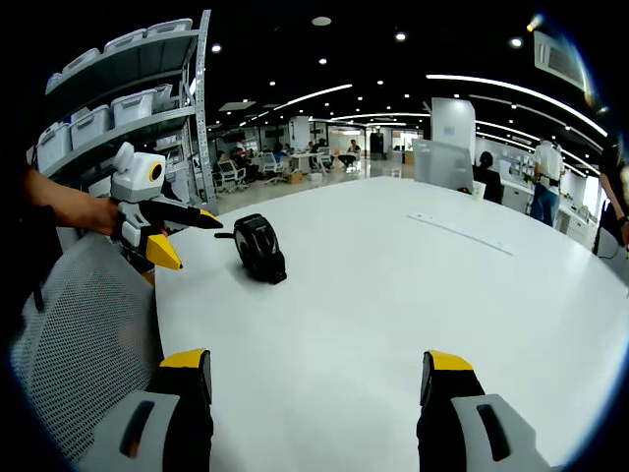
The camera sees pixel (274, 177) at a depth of 4494 millimetres.
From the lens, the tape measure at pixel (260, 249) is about 278 millimetres away.
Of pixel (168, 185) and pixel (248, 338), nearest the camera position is pixel (248, 338).
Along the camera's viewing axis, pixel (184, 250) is 404 millimetres out.
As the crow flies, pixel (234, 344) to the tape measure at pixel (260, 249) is 132 millimetres.
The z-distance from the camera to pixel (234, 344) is 195 millimetres.
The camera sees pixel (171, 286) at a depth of 288 millimetres.
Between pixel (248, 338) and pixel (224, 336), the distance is 29 millimetres.
